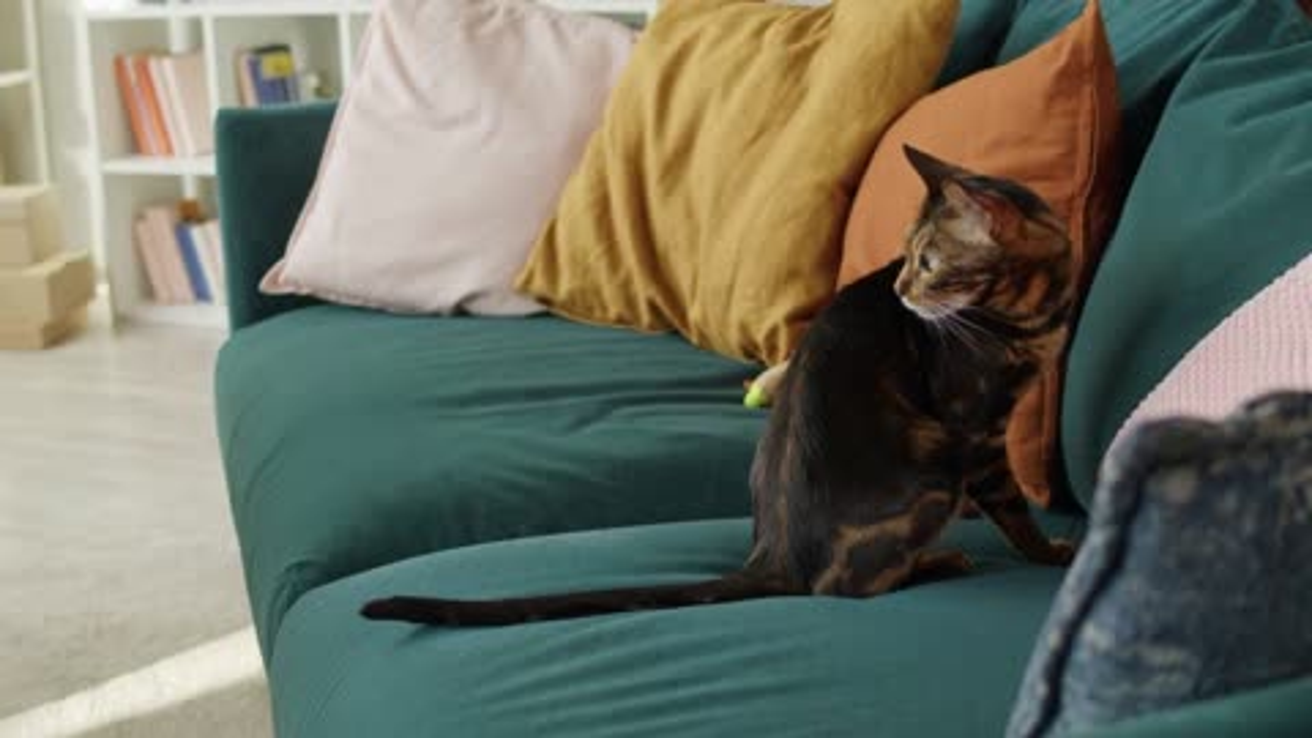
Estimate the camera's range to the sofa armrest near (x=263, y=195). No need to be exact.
308 cm
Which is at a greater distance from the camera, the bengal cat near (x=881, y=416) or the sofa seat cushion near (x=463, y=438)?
The sofa seat cushion
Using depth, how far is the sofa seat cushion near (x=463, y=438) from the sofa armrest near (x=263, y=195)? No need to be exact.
76 cm
